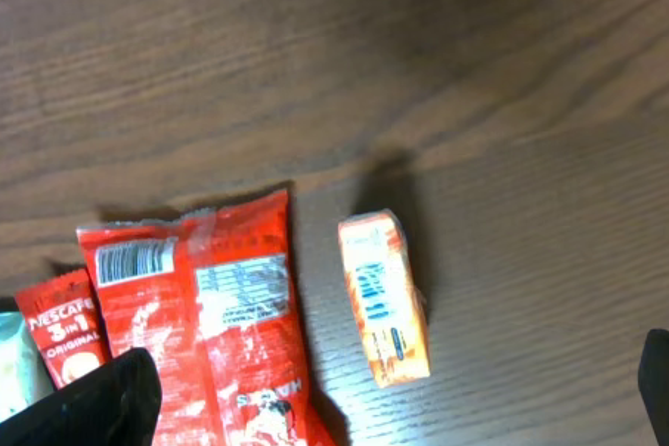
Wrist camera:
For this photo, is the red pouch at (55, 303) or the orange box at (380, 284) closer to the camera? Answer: The orange box sits closer.
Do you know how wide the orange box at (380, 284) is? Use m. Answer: Approximately 0.028 m.
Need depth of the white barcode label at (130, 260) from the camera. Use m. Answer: Somewhere near 0.235 m.
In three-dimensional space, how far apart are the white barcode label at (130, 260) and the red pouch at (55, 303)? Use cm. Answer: Around 4.8 cm, point to point.
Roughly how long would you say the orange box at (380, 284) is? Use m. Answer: Estimated 0.076 m.
